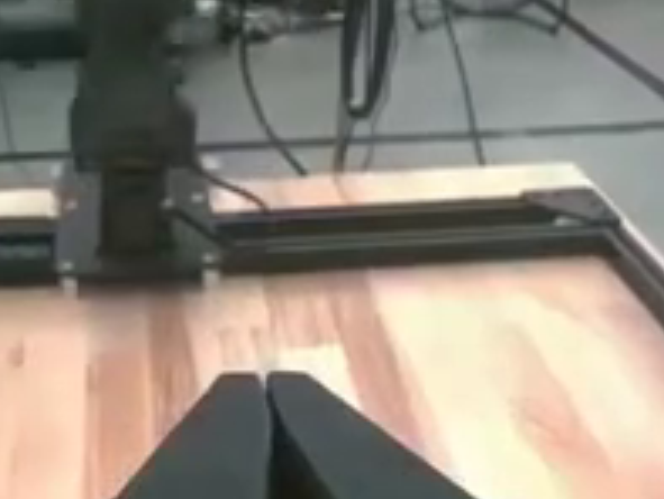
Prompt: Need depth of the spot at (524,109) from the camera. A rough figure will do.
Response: About 366 cm.

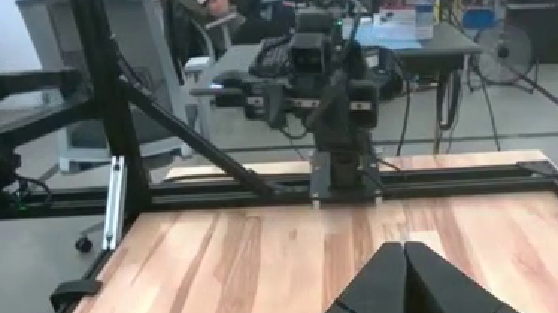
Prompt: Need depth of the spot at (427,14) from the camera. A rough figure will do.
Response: About 146 cm.

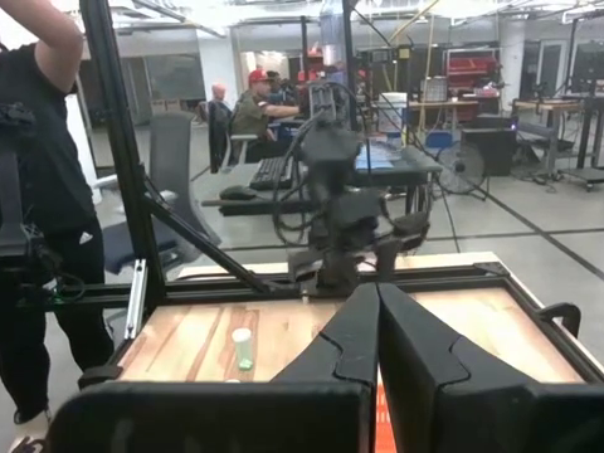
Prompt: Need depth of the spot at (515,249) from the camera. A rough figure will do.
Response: About 298 cm.

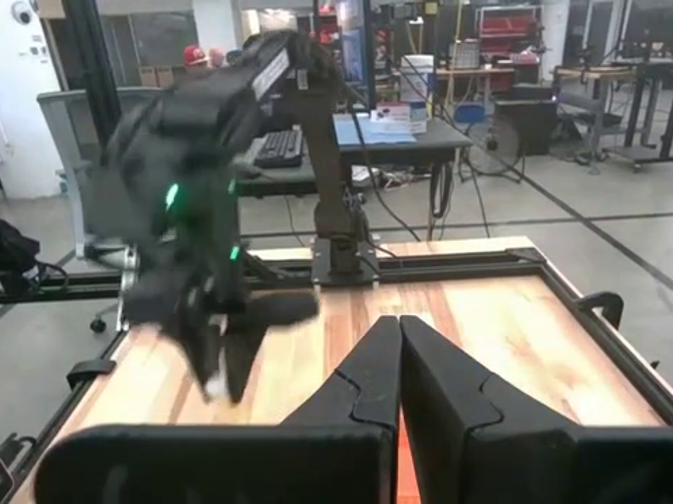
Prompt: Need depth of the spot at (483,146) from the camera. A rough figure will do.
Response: About 432 cm.

